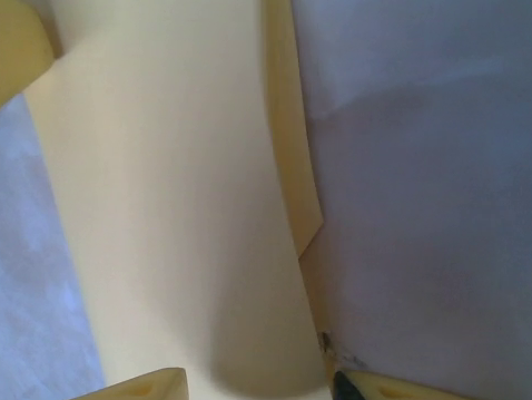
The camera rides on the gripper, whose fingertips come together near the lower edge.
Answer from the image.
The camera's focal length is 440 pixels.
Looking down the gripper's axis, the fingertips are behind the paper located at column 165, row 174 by one inch.
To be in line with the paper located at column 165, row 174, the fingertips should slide one inch left.
